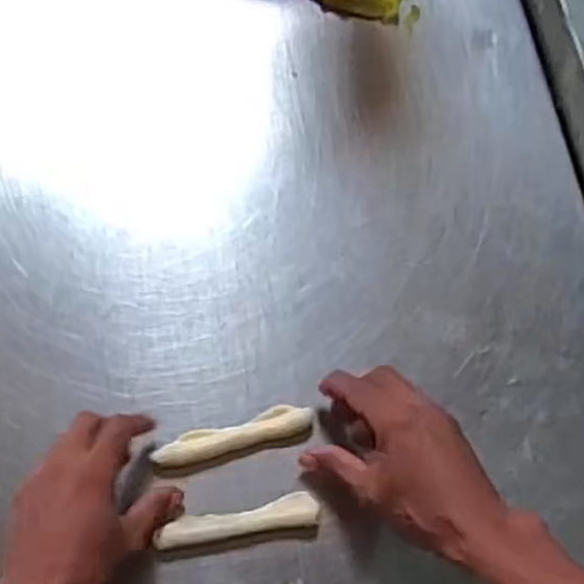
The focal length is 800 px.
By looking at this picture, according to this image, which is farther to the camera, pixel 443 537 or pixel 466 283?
pixel 466 283

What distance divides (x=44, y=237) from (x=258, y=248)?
17.6cm

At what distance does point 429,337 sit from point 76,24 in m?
0.42

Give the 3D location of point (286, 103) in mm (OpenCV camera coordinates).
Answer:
(-6, -164, 711)

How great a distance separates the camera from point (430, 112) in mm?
722

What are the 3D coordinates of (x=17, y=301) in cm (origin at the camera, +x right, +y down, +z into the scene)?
(-21.9, 0.8, 62.2)

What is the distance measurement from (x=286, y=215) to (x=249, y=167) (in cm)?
5.5

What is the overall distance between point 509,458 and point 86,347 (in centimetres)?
33.4

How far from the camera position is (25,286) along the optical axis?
62.8cm

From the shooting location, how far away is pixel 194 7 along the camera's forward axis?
29.48 inches

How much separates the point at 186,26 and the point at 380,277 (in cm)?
29.9

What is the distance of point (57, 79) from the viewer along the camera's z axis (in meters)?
0.71

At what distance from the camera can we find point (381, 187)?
0.69 metres

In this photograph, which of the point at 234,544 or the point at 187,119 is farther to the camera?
the point at 187,119

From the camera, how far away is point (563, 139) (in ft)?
2.38

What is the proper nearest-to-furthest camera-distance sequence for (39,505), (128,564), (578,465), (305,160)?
1. (39,505)
2. (128,564)
3. (578,465)
4. (305,160)

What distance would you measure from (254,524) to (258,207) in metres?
0.26

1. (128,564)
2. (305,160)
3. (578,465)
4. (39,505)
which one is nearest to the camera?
(39,505)

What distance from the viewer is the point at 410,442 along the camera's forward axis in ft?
1.71

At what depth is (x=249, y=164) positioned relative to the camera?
689 mm

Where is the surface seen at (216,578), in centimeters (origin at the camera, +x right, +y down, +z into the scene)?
(-5.4, 20.3, 56.1)

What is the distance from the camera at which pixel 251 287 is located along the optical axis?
0.65 meters

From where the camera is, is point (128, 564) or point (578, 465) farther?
point (578, 465)
